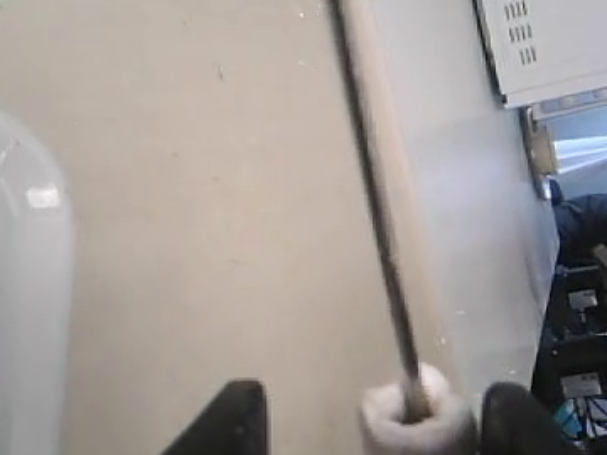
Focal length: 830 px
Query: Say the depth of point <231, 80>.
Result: 45.4 cm
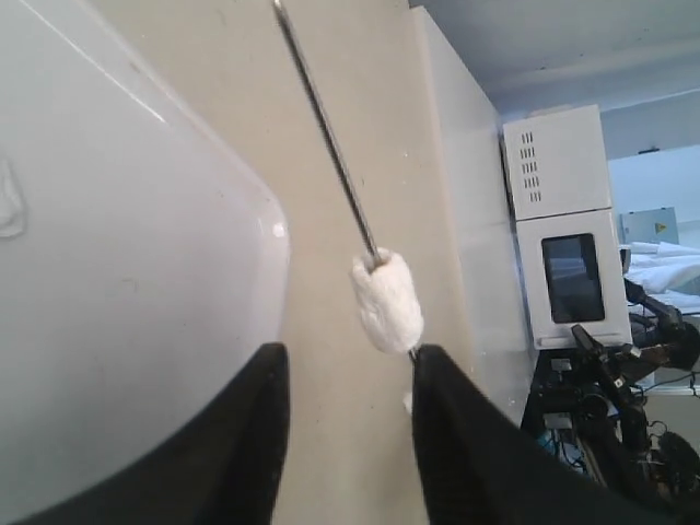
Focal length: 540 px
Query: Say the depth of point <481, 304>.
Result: 89.9 cm
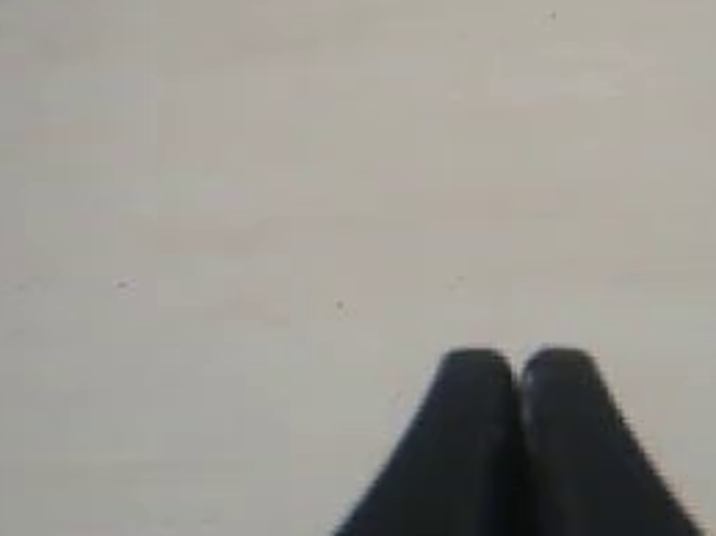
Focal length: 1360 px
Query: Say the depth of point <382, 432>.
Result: 33.4 cm
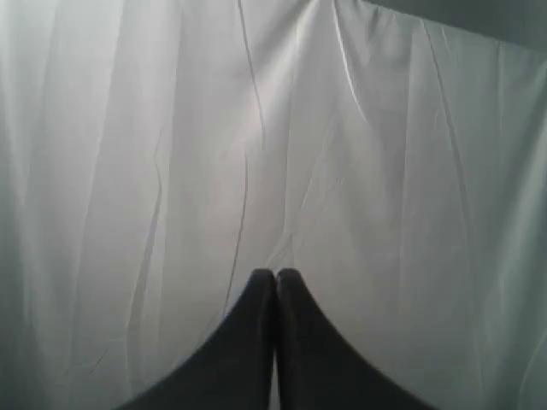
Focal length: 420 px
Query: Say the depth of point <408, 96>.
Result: 86.1 cm
